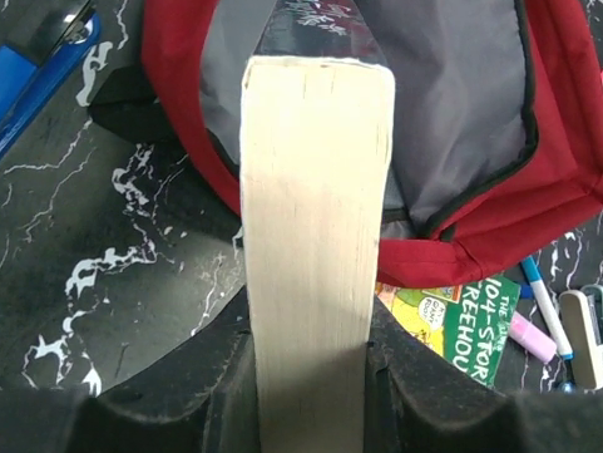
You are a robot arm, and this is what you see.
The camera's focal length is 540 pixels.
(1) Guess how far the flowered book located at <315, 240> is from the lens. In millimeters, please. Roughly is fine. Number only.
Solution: 93
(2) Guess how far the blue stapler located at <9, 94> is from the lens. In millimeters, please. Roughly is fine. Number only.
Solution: 326
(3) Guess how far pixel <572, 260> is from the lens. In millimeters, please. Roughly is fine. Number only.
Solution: 580
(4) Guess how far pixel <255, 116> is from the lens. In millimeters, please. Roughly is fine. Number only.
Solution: 85
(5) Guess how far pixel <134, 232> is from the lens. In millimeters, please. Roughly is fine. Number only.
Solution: 390
